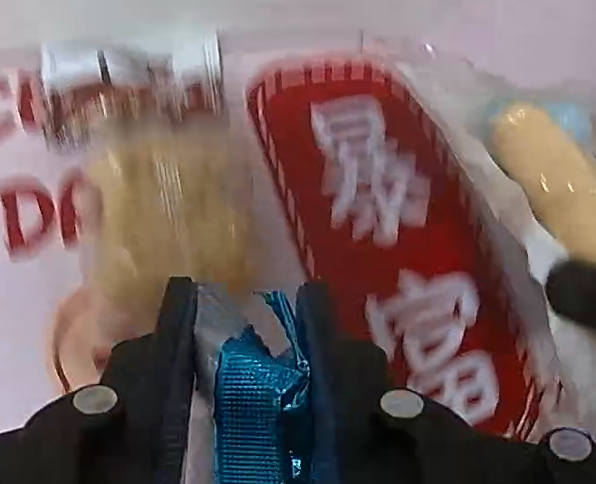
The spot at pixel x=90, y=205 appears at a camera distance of 22.7 centimetres.
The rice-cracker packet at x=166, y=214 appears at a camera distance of 20.5 centimetres.
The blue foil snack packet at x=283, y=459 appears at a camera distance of 10.0 centimetres.
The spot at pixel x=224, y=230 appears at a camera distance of 21.1 centimetres.
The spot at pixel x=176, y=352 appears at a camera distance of 9.6 centimetres.
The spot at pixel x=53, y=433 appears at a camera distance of 7.0 centimetres.
